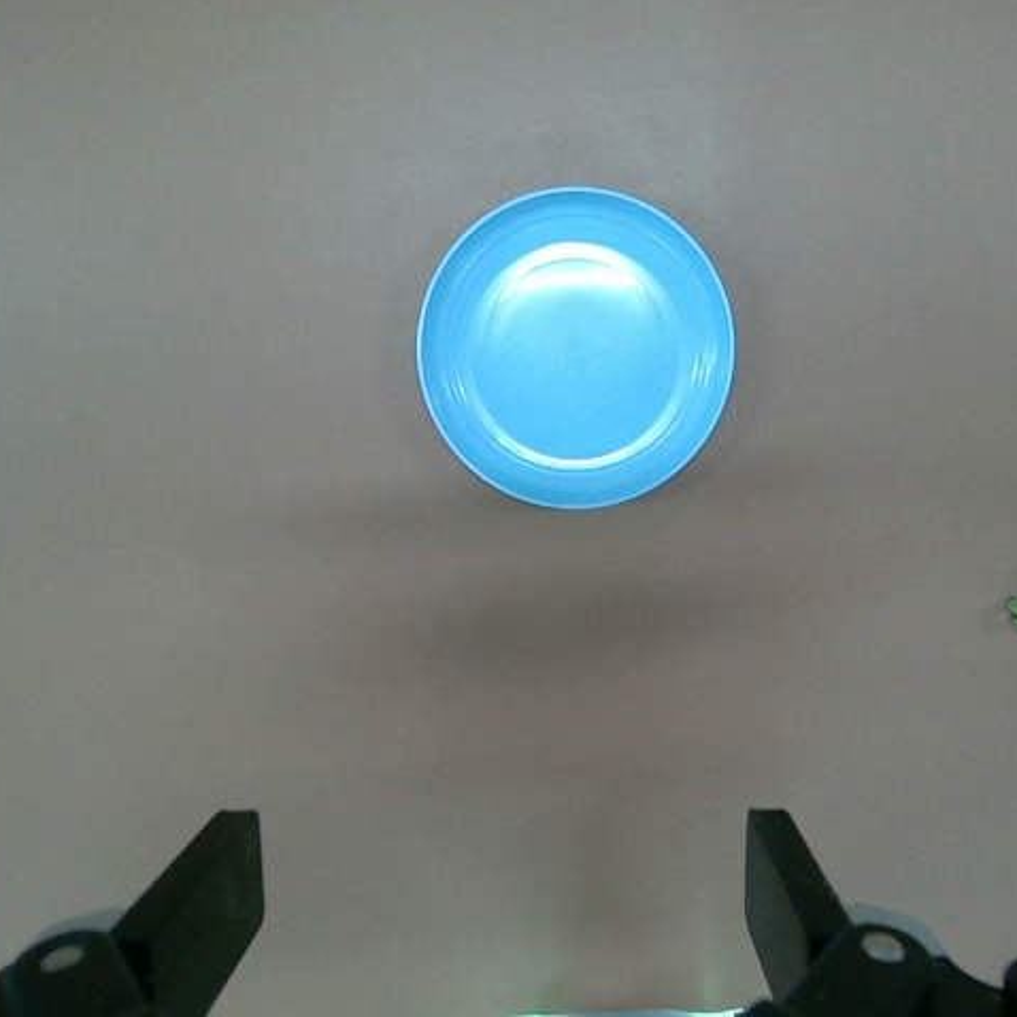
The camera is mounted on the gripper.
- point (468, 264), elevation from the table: 16mm
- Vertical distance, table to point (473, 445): 17mm
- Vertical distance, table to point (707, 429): 23mm
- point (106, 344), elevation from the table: 0mm
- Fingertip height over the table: 402mm
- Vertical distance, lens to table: 547mm
